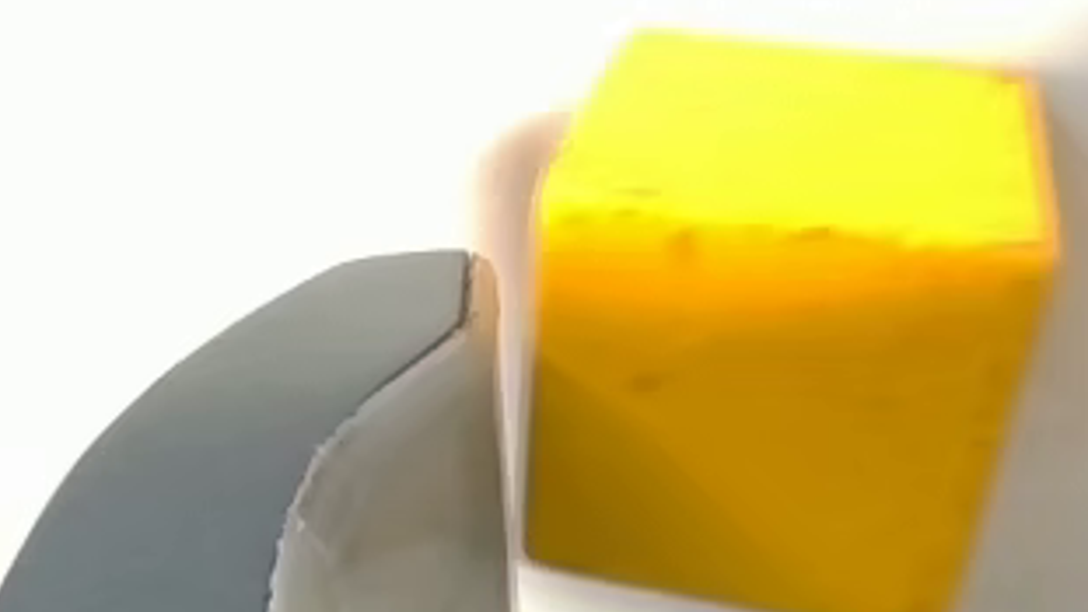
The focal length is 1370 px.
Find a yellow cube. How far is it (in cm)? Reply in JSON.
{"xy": [799, 243], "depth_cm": 10.6}
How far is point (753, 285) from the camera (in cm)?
10.9
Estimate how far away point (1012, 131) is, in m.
0.118
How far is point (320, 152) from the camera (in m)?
0.155
